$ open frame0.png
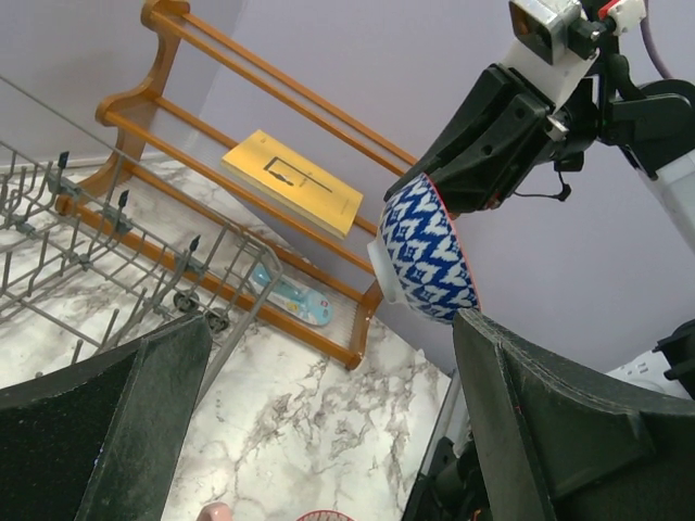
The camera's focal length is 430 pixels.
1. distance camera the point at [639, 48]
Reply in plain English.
Relative to the camera, the point at [639, 48] sits at a depth of 586 mm.
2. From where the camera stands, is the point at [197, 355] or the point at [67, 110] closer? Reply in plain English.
Comparing the point at [197, 355] with the point at [67, 110], the nearer to the camera is the point at [197, 355].
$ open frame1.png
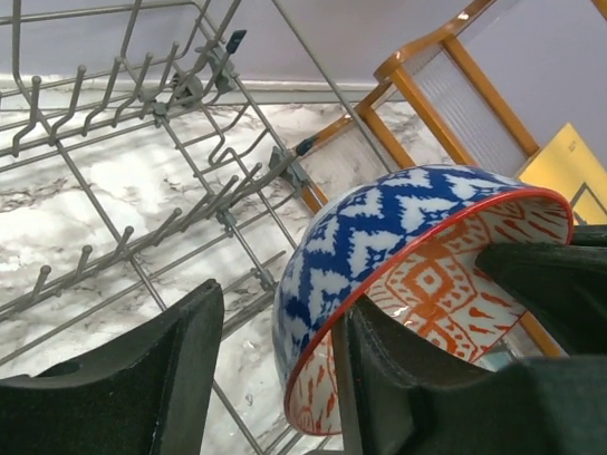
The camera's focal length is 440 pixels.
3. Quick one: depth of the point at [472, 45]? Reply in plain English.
The point at [472, 45] has a depth from the camera of 666 mm.
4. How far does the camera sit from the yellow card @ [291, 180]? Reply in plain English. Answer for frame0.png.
The yellow card @ [291, 180] sits 672 mm from the camera.
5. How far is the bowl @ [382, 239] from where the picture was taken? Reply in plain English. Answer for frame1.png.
The bowl @ [382, 239] appears at a camera distance of 113 mm.
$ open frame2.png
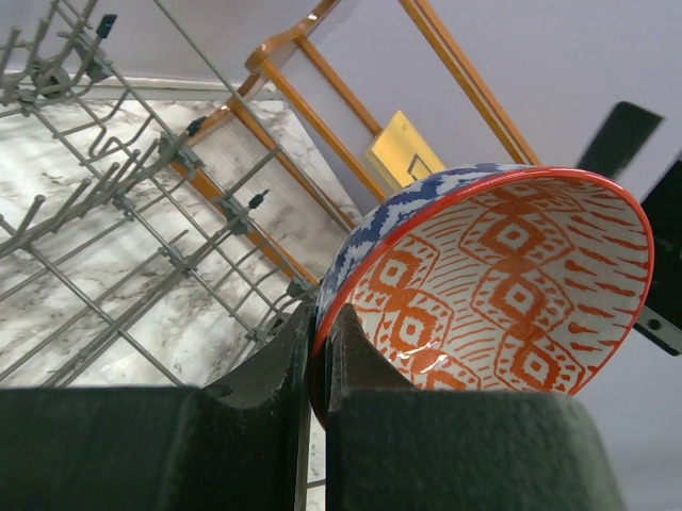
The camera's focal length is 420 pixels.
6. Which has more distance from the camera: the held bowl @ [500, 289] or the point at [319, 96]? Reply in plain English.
Of the point at [319, 96] and the held bowl @ [500, 289], the camera is farther from the point at [319, 96].
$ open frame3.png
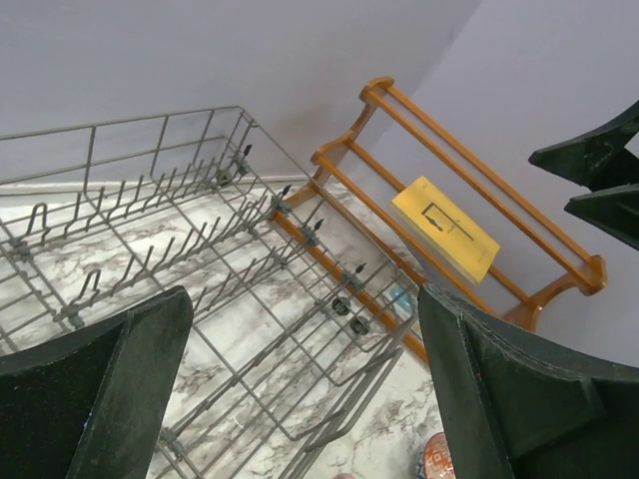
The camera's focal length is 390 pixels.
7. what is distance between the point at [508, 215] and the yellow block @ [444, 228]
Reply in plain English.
The point at [508, 215] and the yellow block @ [444, 228] are 137 mm apart.
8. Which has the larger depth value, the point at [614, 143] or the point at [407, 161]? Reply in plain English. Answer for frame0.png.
Between the point at [407, 161] and the point at [614, 143], the one that lies farther from the camera is the point at [407, 161].
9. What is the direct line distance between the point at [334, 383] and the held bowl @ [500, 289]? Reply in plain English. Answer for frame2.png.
The actual distance between the point at [334, 383] and the held bowl @ [500, 289] is close to 115 mm.
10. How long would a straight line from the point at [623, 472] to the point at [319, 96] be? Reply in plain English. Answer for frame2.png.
Measured in 3D, the distance from the point at [623, 472] to the point at [319, 96] is 827 mm.
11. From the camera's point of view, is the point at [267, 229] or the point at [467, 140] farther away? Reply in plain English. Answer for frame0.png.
Comparing the point at [467, 140] with the point at [267, 229], the object at greater depth is the point at [267, 229].
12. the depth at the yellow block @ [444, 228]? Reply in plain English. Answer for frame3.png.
Measured from the camera, the yellow block @ [444, 228] is 741 mm away.
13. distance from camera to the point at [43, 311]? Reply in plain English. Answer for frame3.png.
The range from the camera to the point at [43, 311] is 464 mm.
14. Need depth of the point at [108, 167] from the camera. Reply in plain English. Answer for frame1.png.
The distance from the camera to the point at [108, 167] is 376 mm.
